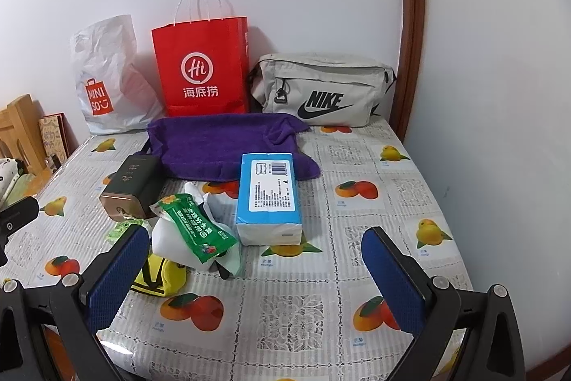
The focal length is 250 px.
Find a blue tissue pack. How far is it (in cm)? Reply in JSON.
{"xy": [269, 219], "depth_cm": 32.5}
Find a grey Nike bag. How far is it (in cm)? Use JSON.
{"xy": [321, 88], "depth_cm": 58.8}
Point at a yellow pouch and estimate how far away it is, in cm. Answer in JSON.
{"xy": [161, 277], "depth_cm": 28.9}
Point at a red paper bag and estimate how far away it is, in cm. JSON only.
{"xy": [202, 57], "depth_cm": 57.6}
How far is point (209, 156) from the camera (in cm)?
53.5
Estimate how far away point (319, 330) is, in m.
0.239
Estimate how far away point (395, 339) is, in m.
0.209
